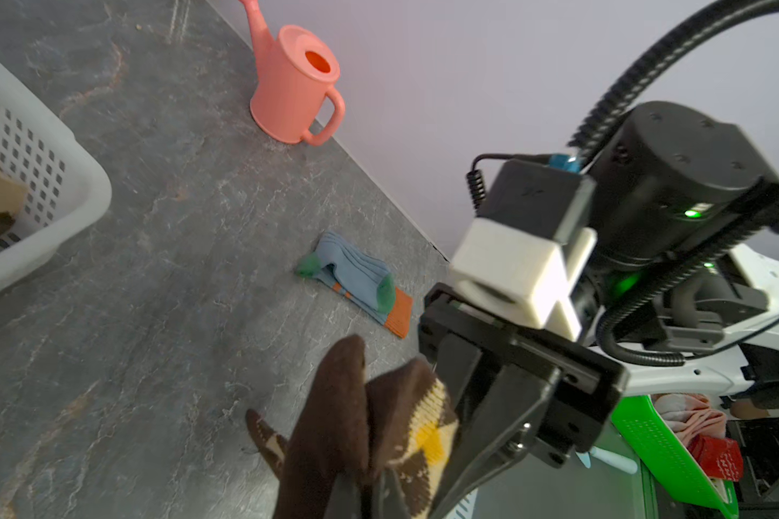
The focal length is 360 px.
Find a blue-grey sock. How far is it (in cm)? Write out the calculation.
Location: (360, 282)
Opposite edges: (311, 251), (395, 300)
Size in the image = √((395 - 311)² + (300 - 251)²) = 97 px
Physical size ≈ 13.9 cm
Depth = focal length × physical size / size in the image = 360 × 13.9 / 97 = 51.6 cm
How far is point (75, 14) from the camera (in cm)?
45.9
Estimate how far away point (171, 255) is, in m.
0.399
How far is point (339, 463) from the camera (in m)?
0.087
